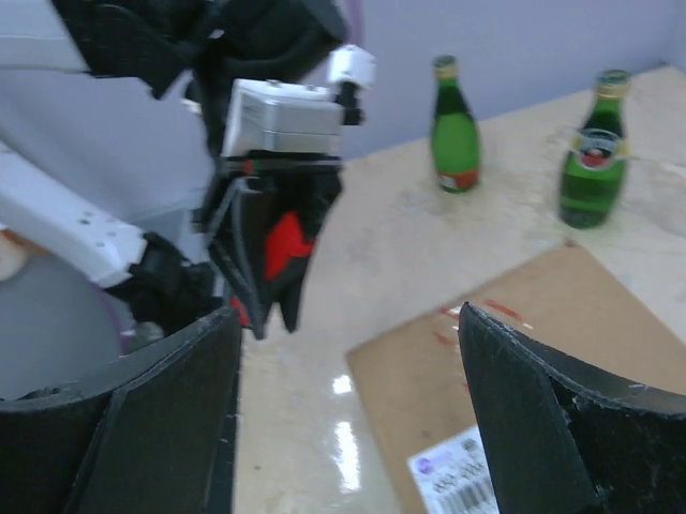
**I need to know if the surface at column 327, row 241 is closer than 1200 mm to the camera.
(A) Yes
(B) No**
(A) Yes

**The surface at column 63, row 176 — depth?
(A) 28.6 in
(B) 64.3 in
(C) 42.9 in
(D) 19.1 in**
(A) 28.6 in

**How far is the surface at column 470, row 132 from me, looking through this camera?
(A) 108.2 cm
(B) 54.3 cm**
(B) 54.3 cm

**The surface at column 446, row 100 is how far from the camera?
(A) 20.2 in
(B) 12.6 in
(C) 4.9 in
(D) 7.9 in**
(A) 20.2 in

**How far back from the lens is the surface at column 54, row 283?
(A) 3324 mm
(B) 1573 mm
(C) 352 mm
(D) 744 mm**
(D) 744 mm

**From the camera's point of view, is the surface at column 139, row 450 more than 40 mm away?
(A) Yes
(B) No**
(A) Yes

